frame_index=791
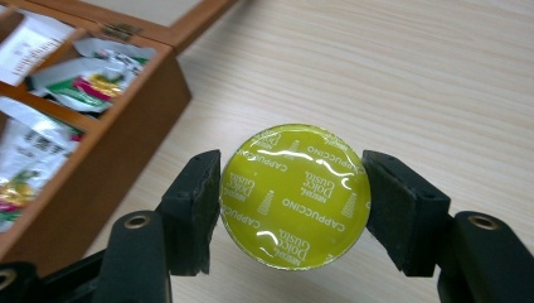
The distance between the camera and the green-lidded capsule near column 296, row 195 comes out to 3.1 inches.
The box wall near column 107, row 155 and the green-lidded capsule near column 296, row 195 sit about 4.8 inches from each other.
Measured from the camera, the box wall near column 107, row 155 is 6.0 inches away.
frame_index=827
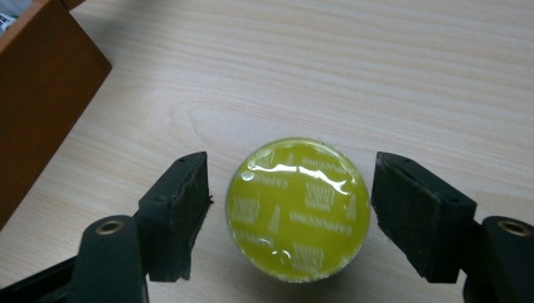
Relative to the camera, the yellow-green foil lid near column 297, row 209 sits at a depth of 3.8 inches.
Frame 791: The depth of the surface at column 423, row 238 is 2.6 inches.
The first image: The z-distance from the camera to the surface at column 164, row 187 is 7.2 inches.
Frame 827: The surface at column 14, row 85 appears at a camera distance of 5.0 inches.
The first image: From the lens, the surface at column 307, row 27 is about 9.9 inches away.
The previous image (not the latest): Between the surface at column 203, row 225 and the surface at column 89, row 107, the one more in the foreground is the surface at column 203, row 225.
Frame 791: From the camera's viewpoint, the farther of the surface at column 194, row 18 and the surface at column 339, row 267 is the surface at column 194, row 18.
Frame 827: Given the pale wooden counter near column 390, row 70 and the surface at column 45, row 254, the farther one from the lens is the pale wooden counter near column 390, row 70.
